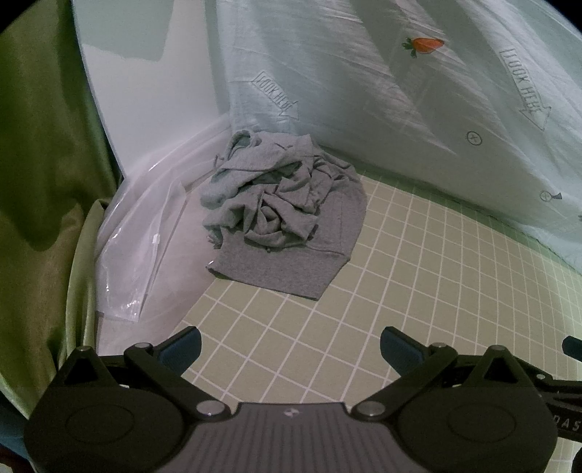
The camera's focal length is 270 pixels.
- How far does the spot at pixel (361, 321) lie from the point of view of this shot (millimetres)? Answer in a sentence.
- From where the picture was taken, the spot at pixel (361, 321) is about 327 millimeters away.
- What is the Euclidean distance between the spot at pixel (284, 141) and the spot at pixel (305, 165) (millimetres)? Answer in a sentence.
- Between the spot at pixel (284, 141) and the spot at pixel (305, 165), the distance is 94 millimeters.
- Point to a green grid mat, then give the depth in millimetres. Not visible? Then just say "unknown".
- (400, 284), 365 millimeters
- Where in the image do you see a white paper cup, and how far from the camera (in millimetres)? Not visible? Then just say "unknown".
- unknown
